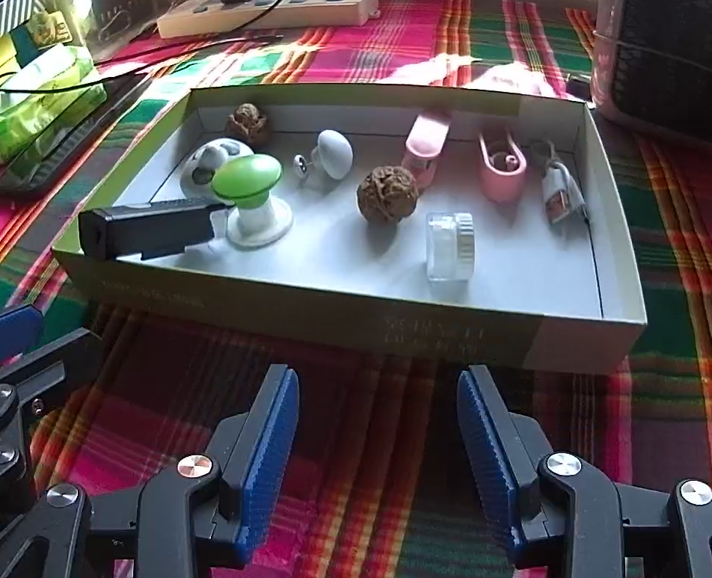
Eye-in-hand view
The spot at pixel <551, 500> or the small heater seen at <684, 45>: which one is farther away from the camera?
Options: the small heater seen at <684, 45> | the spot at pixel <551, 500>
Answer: the small heater seen at <684, 45>
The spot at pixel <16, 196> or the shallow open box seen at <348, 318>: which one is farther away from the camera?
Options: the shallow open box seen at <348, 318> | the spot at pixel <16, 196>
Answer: the spot at pixel <16, 196>
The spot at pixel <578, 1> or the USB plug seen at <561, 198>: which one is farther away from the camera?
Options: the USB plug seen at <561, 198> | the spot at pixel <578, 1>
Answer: the spot at pixel <578, 1>
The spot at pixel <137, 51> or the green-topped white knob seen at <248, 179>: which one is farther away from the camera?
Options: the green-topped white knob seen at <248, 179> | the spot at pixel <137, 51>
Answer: the spot at pixel <137, 51>
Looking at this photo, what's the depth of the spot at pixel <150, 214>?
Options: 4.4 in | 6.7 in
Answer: 6.7 in
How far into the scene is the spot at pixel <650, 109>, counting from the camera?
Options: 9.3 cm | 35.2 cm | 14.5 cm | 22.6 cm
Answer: 22.6 cm
